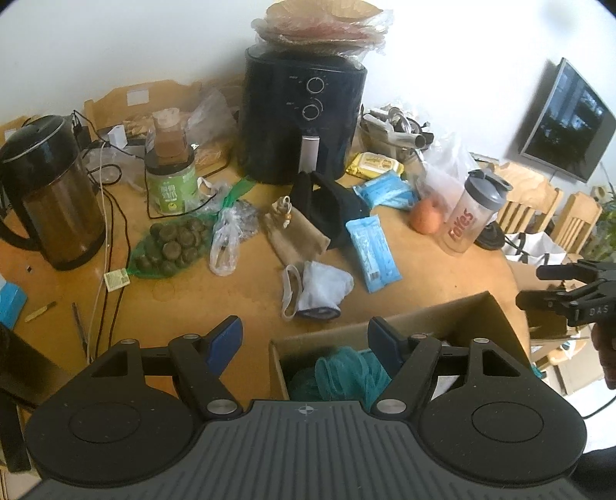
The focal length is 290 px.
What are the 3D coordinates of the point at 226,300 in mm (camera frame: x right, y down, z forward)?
(-118, 66, 411)

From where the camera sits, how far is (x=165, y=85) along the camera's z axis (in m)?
0.65

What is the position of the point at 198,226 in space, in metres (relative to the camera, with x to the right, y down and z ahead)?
(-0.175, -0.048, 0.447)

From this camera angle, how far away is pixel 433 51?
0.69 meters

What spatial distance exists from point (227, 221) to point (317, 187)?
6.45 inches

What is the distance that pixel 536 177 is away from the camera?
0.64m

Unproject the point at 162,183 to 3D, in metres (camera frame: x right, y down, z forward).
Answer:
(-0.248, -0.125, 0.442)

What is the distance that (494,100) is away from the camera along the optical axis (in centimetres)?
83.0

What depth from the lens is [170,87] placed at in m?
0.66

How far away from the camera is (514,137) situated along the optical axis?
96.8cm

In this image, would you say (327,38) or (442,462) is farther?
(327,38)

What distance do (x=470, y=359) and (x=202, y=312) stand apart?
380mm

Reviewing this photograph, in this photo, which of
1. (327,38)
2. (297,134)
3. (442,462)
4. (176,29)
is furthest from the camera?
(176,29)

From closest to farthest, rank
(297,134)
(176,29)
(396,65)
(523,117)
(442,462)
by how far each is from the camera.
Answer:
(442,462), (297,134), (176,29), (396,65), (523,117)

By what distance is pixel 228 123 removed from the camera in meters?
0.65

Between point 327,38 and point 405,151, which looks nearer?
point 327,38

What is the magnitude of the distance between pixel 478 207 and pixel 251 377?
1.518 ft

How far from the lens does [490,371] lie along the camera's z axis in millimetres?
70

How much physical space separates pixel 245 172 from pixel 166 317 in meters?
0.35

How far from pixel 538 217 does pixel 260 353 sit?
0.98 m

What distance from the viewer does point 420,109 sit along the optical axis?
705mm

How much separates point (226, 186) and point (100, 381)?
0.53 m

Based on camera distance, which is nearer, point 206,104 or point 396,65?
point 206,104
